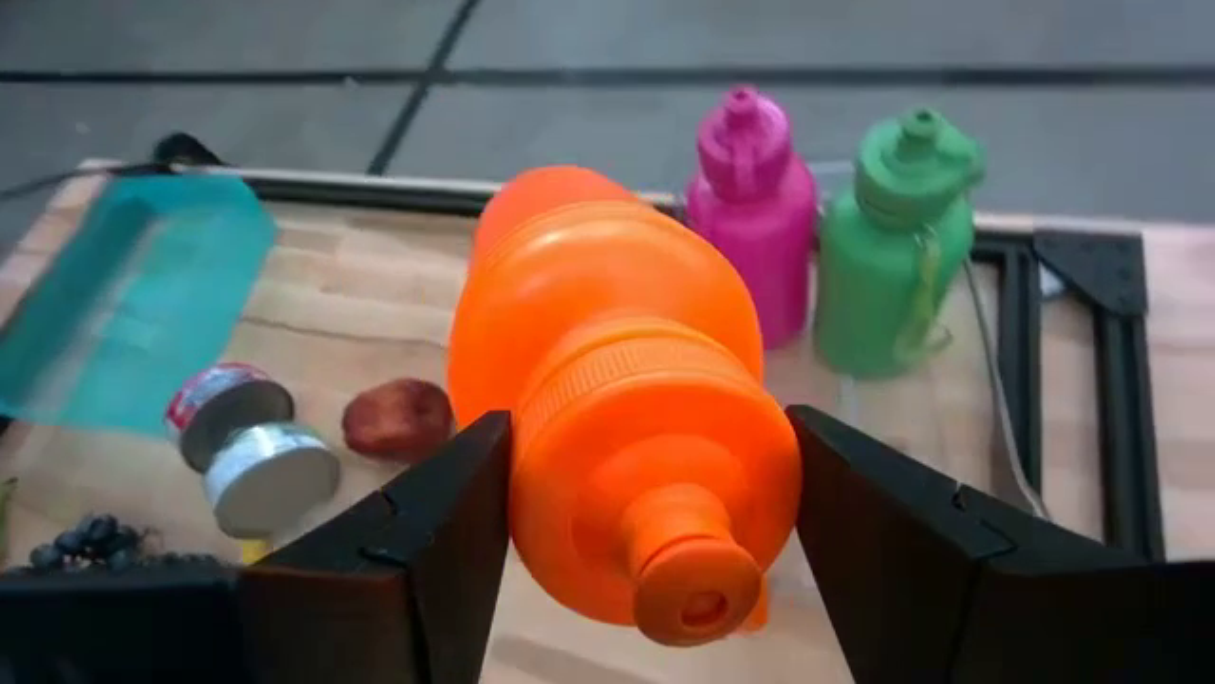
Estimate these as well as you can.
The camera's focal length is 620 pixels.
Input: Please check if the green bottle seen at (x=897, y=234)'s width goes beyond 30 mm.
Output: yes
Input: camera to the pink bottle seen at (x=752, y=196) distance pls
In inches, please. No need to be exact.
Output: 13 in
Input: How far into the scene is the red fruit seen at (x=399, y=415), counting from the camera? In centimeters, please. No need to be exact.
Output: 43 cm
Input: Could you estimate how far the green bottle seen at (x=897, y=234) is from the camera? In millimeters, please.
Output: 295 mm
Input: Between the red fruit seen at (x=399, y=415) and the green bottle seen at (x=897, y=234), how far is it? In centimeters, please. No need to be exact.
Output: 33 cm
